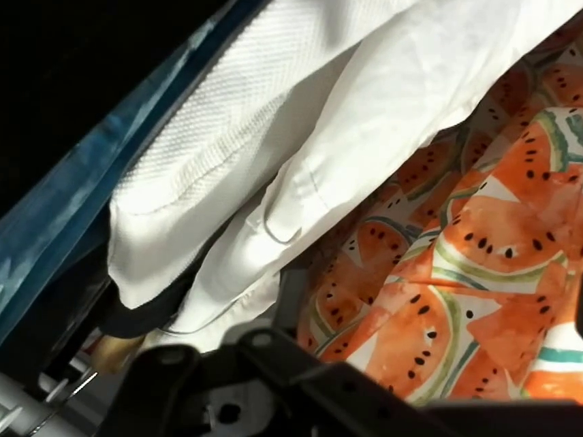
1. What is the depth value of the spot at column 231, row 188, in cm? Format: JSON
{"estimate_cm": 30.5}
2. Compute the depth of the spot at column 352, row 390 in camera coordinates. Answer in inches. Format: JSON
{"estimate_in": 3.5}
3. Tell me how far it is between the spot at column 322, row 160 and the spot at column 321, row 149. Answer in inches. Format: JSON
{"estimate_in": 0.2}
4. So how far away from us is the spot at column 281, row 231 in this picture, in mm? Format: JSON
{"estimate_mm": 272}
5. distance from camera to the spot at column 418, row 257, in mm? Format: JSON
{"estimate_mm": 312}
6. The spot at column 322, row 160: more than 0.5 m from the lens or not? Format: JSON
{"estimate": false}
